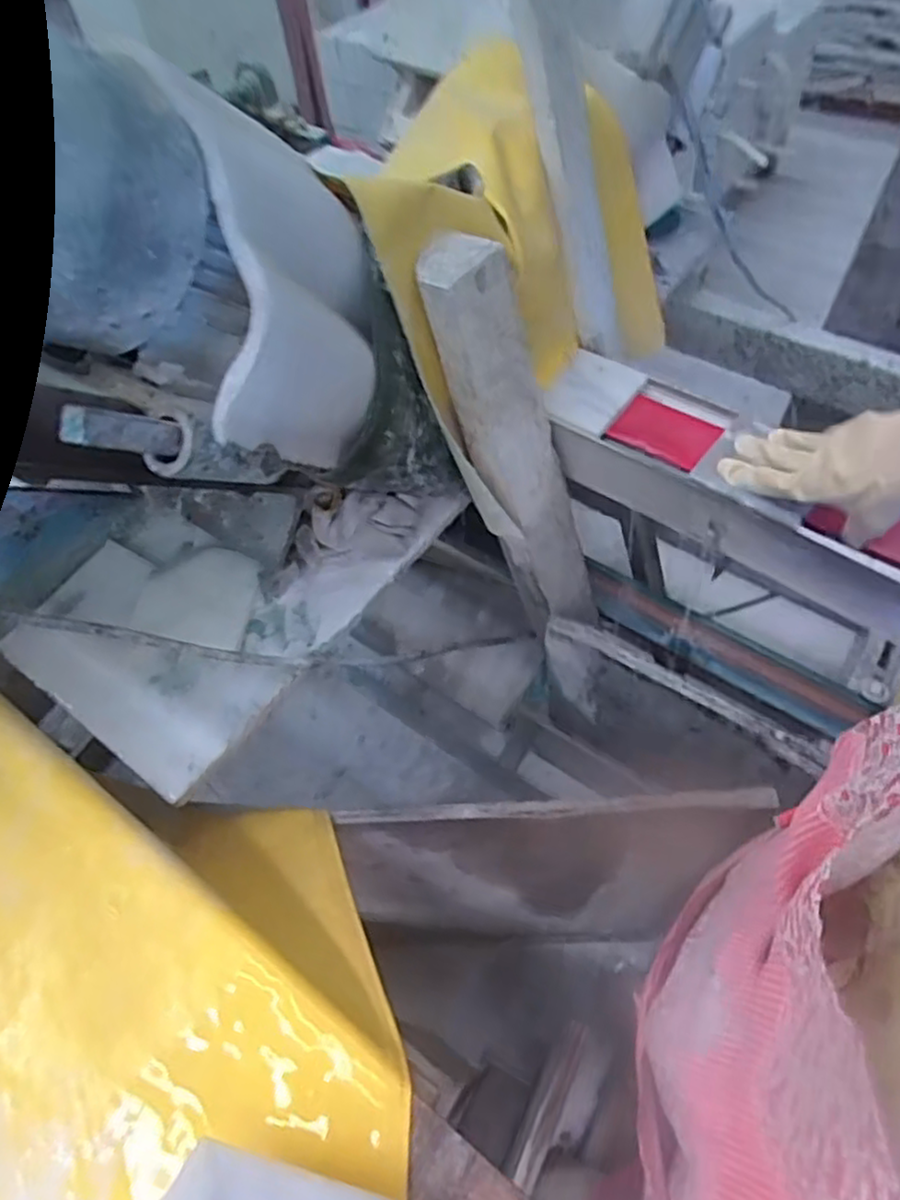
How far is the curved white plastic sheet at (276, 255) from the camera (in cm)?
45.9
